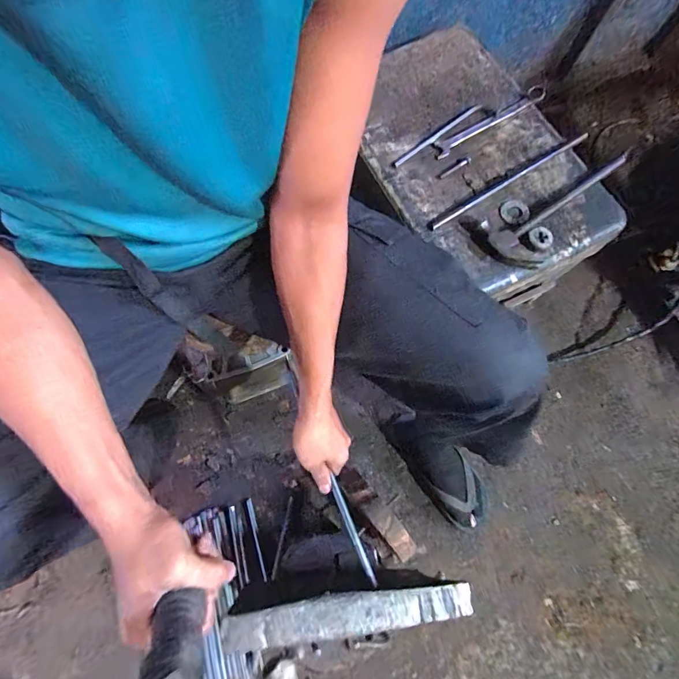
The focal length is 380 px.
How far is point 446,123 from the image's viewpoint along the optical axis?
2.196 feet

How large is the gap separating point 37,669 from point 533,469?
3.531ft

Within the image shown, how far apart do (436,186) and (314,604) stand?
61.8cm

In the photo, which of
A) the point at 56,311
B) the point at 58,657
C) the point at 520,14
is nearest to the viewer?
the point at 56,311

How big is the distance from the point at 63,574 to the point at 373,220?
92.7 cm

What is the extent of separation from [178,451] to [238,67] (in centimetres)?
80.4

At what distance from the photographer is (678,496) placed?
2.730ft

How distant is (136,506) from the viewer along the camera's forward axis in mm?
324

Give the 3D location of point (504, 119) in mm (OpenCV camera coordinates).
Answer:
(281, -376, 652)

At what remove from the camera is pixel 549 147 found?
2.062 ft

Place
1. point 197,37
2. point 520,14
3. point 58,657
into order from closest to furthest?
point 197,37 < point 58,657 < point 520,14

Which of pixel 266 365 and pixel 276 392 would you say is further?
pixel 276 392

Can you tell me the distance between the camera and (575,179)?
612 mm

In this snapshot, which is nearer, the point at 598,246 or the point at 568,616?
the point at 598,246

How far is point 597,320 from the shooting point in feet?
3.11

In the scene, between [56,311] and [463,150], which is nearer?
[56,311]

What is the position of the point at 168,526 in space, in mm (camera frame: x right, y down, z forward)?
(-144, 157, 320)

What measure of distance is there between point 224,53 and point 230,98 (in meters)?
0.03

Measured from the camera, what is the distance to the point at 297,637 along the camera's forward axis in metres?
0.45

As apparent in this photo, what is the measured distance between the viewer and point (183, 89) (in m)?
0.23

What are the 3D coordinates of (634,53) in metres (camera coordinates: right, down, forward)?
(0.802, -0.777, 1.037)

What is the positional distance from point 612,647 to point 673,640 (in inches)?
4.90

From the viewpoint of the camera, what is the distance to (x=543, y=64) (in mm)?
1018
